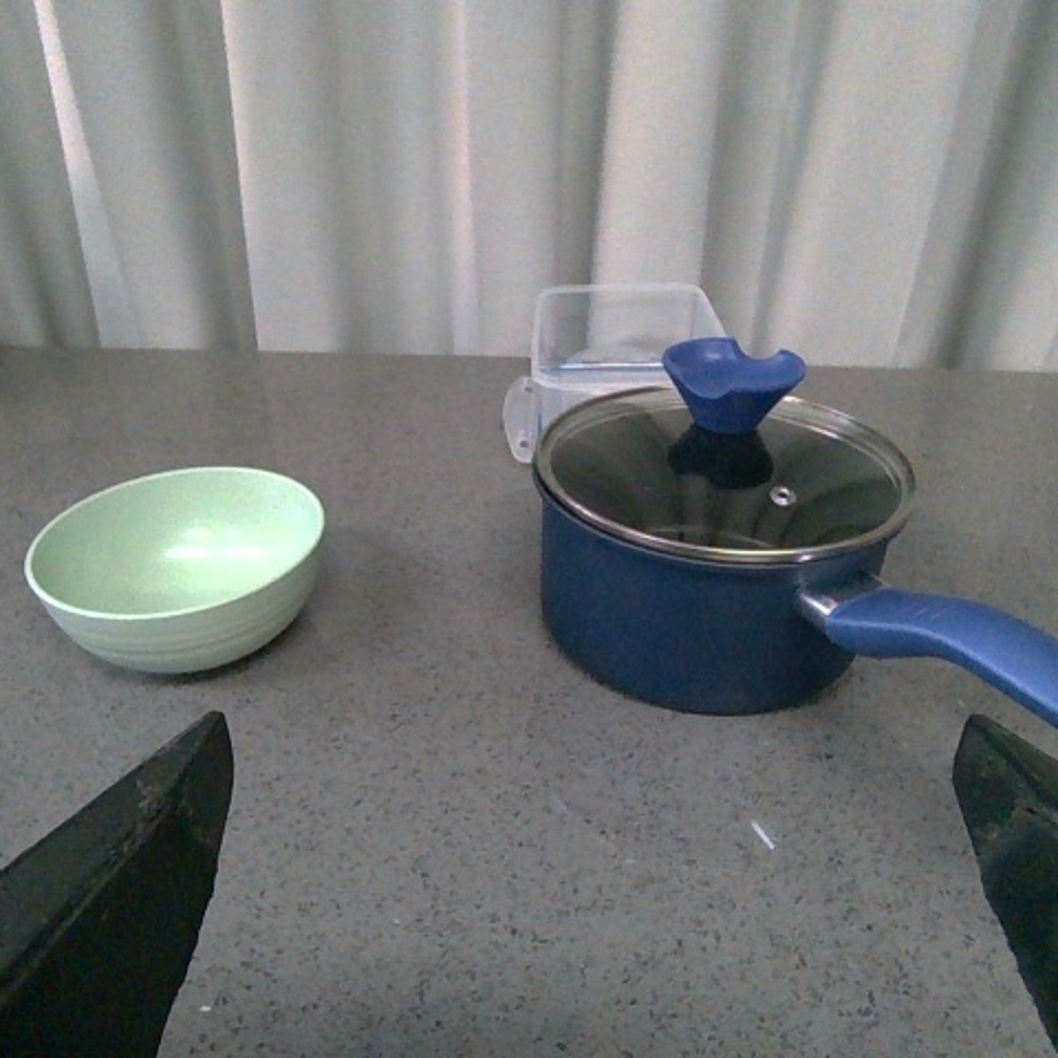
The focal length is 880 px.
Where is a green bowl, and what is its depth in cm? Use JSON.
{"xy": [175, 571], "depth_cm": 45.9}
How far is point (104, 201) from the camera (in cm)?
71.2
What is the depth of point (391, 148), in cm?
71.5
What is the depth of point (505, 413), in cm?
64.5
